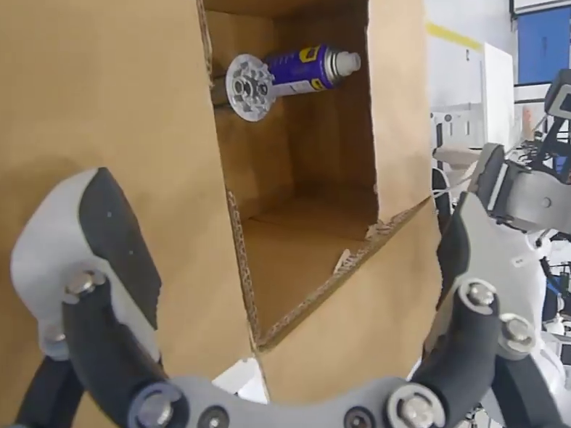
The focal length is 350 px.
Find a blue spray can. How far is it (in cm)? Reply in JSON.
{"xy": [312, 68], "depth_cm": 33.3}
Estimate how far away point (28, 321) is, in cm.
10.8
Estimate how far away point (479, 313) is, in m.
0.078
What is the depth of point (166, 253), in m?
0.145
